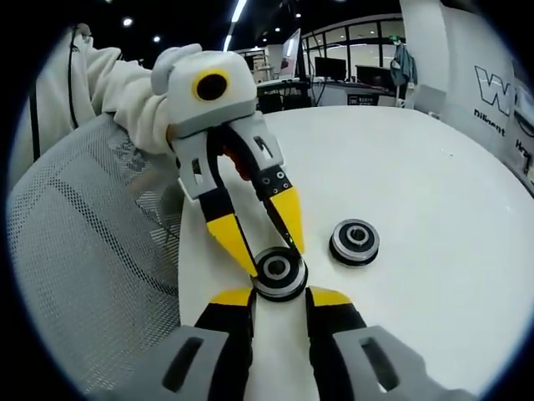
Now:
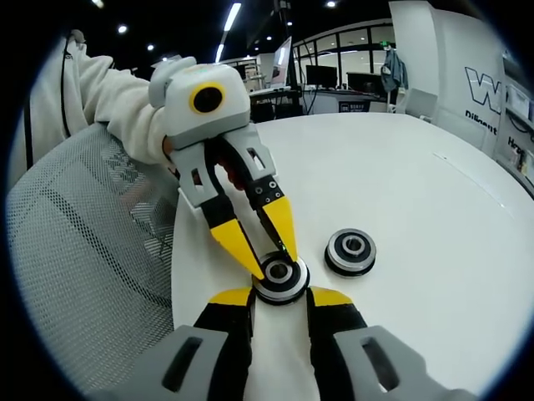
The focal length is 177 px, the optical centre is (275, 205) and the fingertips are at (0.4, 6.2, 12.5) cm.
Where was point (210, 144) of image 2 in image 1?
[213, 133]
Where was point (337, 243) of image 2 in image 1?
[342, 233]
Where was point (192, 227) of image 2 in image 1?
[193, 218]
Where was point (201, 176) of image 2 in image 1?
[201, 167]
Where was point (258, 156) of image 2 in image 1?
[265, 145]
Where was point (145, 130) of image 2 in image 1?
[150, 120]
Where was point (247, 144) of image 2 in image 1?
[254, 132]
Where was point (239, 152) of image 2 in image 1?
[245, 141]
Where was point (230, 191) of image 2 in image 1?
[234, 182]
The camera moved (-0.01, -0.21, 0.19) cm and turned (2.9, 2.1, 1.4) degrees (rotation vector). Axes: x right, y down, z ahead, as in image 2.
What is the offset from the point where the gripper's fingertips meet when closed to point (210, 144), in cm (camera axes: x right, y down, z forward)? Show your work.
Match in image 1: (213, 133)
Lens distortion: small
Corrected for the turn = (213, 133) rotated by (-2.9, -2.1, -1.4) degrees = (205, 144)
Disparity in x = 205 - 210 = -5 px, too small to triangulate
Depth ≈ 15.4 cm
Right of the camera ≈ -6.2 cm
Down from the camera ≈ -5.8 cm
Offset = (right, down, depth) - fingertips = (-6.2, -5.8, 15.4) - (0.4, 6.2, 12.5) = (-6.6, -12.0, 2.9) cm
Between the fingers? no
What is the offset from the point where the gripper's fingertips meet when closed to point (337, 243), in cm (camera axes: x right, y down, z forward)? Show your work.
Match in image 1: (342, 233)
Lens distortion: small
Corrected for the turn = (342, 233) rotated by (-2.9, -2.1, -1.4) degrees = (336, 240)
Disparity in y = 240 - 243 = -3 px, too small to triangulate
Depth ≈ 13.9 cm
Right of the camera ≈ 5.1 cm
Down from the camera ≈ 3.2 cm
Offset = (right, down, depth) - fingertips = (5.1, 3.2, 13.9) - (0.4, 6.2, 12.5) = (4.7, -3.0, 1.4) cm
Between the fingers? no
